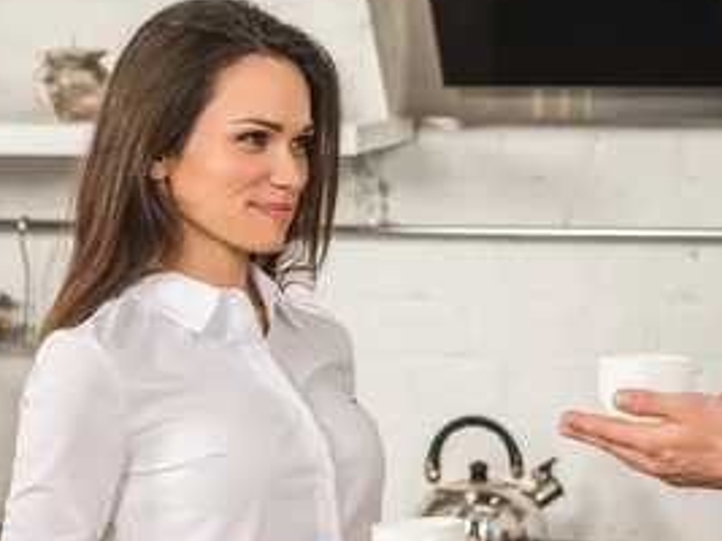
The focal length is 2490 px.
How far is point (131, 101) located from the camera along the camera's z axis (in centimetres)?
290

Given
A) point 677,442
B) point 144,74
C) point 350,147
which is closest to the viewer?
point 677,442

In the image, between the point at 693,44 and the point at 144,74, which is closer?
the point at 144,74

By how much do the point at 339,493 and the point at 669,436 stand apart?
1.70ft

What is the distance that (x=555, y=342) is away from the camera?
14.2 ft

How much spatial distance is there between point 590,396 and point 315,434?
156cm

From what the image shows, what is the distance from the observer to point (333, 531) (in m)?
2.82

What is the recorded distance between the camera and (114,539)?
2763mm

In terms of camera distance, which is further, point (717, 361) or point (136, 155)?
point (717, 361)

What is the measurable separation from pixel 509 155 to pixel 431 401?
0.46 metres

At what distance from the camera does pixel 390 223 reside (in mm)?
4404

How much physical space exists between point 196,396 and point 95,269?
0.63ft

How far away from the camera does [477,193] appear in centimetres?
437

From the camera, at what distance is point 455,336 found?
14.4 feet

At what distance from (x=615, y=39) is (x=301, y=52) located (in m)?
1.26

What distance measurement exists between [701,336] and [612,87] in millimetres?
461

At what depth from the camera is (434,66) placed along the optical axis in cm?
428

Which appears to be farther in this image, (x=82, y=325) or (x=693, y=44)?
(x=693, y=44)

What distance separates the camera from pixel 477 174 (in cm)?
437

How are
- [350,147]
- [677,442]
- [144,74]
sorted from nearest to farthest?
[677,442]
[144,74]
[350,147]

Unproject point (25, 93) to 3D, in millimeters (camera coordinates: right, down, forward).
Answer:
(-605, -320, 4549)

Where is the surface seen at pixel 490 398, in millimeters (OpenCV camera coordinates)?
(228, 226, 4376)

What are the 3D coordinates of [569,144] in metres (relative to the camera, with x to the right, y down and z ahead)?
(0.36, -0.22, 4.32)
